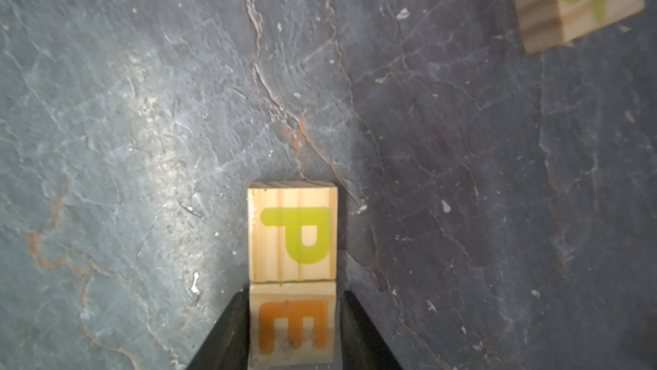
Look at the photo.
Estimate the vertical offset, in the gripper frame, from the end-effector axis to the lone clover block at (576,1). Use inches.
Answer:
up 3.9 inches
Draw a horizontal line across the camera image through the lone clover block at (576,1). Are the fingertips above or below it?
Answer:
below
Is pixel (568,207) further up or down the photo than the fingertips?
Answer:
up
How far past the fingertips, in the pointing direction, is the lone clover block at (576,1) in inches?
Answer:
1.5 inches
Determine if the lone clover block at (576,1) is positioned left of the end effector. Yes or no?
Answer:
no
